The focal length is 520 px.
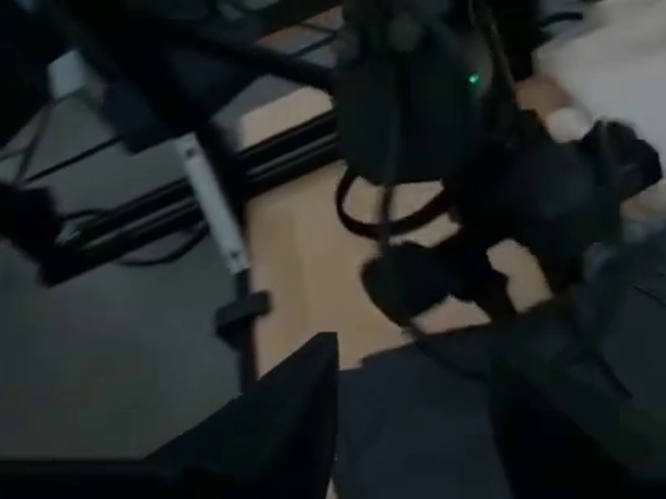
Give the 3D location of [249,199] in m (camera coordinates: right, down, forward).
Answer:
(-0.103, -0.062, 0.652)

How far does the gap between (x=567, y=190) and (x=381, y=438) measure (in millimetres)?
228

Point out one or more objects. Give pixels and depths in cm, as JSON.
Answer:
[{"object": "dark grey cloth", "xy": [410, 438], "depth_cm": 37.1}]

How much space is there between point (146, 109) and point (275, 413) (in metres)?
0.524

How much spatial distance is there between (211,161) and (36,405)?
4.669 feet

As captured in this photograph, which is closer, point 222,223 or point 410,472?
point 410,472

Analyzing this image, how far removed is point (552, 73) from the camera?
52.9 cm

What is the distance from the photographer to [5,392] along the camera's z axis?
5.596 ft

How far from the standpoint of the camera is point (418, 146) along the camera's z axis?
0.727 feet

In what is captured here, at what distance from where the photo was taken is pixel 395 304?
282 millimetres

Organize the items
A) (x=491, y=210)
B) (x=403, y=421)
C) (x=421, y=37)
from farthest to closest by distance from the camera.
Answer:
(x=403, y=421) → (x=491, y=210) → (x=421, y=37)

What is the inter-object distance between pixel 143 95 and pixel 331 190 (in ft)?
0.715

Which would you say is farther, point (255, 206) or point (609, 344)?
point (255, 206)

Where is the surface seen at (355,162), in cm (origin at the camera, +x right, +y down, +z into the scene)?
(1.0, -3.8, 23.1)

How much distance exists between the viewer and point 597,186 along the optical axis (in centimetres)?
25.0

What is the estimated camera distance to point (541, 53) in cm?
54.8

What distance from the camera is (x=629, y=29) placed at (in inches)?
20.03

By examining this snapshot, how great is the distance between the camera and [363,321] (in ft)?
1.527
